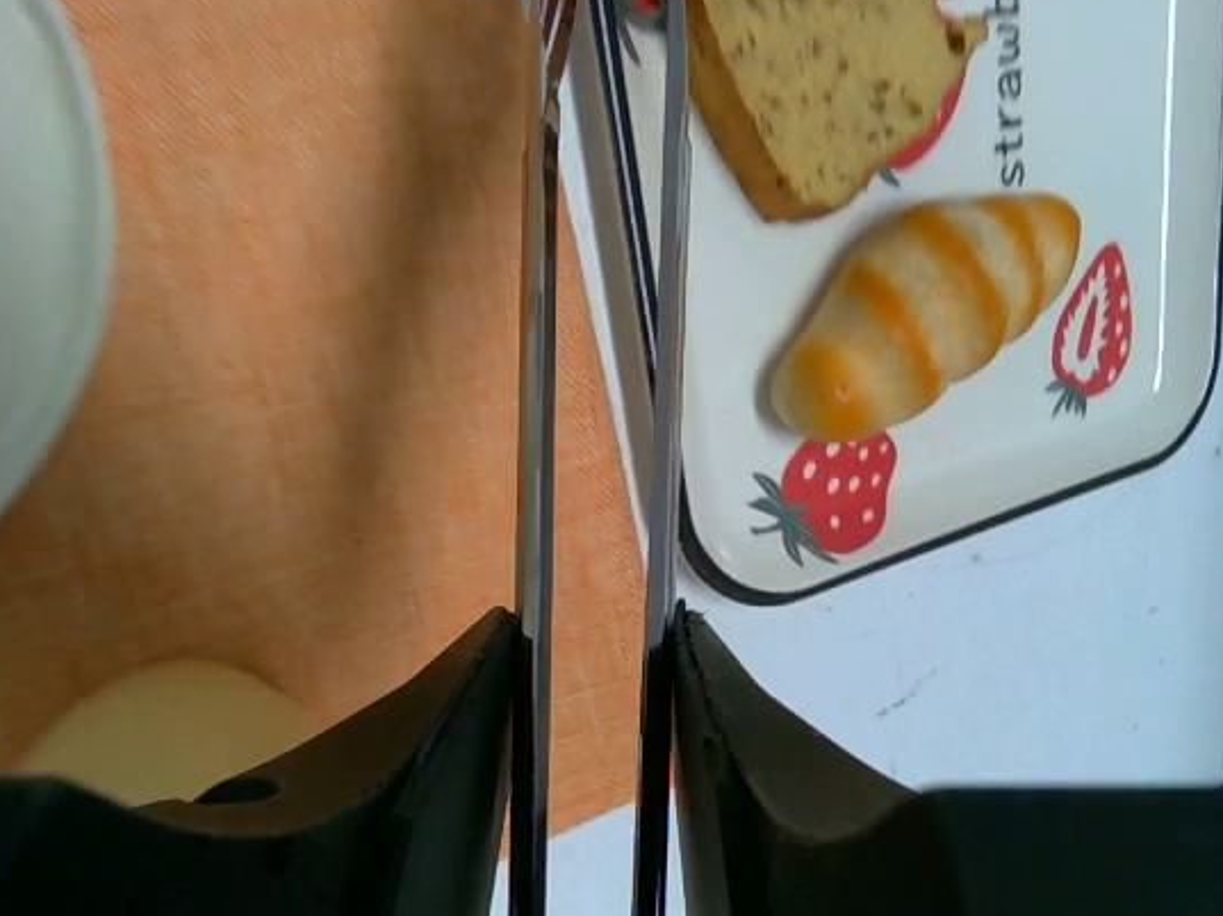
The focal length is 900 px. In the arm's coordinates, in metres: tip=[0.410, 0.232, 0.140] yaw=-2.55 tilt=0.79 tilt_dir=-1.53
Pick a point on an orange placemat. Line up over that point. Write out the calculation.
Orange placemat: pixel (274, 493)
Where the gripper would land: (418, 502)
Offset right in the image ≈ -0.036 m
Offset up in the image ≈ 0.005 m
Image right, in the arm's axes = (cos(yaw), sin(yaw)) = (cos(-2.55), sin(-2.55)) = (-0.830, -0.558)
Image up, in the arm's axes = (-sin(yaw), cos(yaw)) = (0.558, -0.830)
Move = offset right × image right + offset up × image up = -0.036 × (-0.830, -0.558) + 0.005 × (0.558, -0.830) = (0.033, 0.016) m
New position = tip + move = (0.410, 0.232) + (0.033, 0.016) = (0.443, 0.248) m
Length of the move = √(0.033² + 0.016²) = 0.037 m
Lined up to begin with (within 0.02 m)? 0.037 ≥ 0.02, so no
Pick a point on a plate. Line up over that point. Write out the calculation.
Plate: pixel (5, 174)
Where the gripper would land: (418, 502)
Offset right in the image ≈ -0.085 m
Offset up in the image ≈ 0.080 m
Image right, in the arm's axes = (cos(yaw), sin(yaw)) = (cos(-2.55), sin(-2.55)) = (-0.830, -0.558)
Image up, in the arm's axes = (-sin(yaw), cos(yaw)) = (0.558, -0.830)
Move = offset right × image right + offset up × image up = -0.085 × (-0.830, -0.558) + 0.080 × (0.558, -0.830) = (0.115, -0.019) m
New position = tip + move = (0.410, 0.232) + (0.115, -0.019) = (0.525, 0.213) m
Length of the move = √(0.115² + (-0.019)²) = 0.117 m
Lined up to begin with (within 0.02 m)? 0.117 ≥ 0.02, so no
